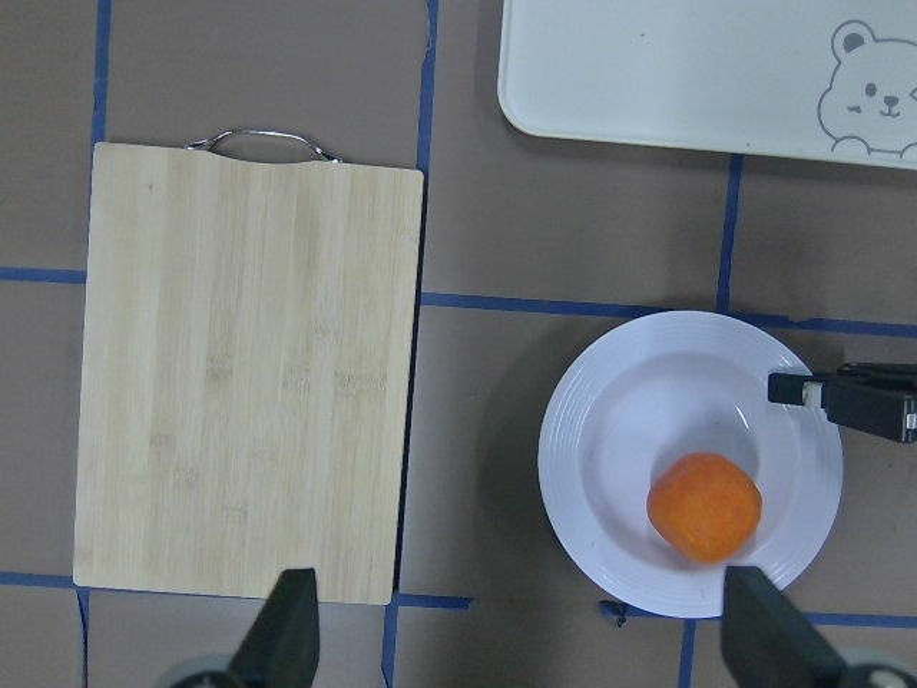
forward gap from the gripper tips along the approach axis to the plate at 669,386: 35.5 centimetres
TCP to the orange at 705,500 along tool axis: 30.0 centimetres
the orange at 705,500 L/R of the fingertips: right
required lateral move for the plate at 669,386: right
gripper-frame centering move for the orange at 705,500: right 15.6 centimetres, down 8.5 centimetres
